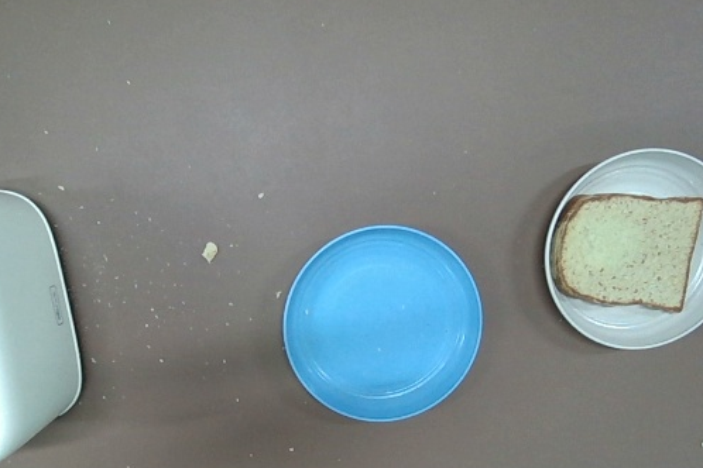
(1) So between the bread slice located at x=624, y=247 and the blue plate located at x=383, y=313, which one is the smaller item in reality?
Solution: bread slice
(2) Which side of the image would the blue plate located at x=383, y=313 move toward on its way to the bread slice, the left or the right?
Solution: right
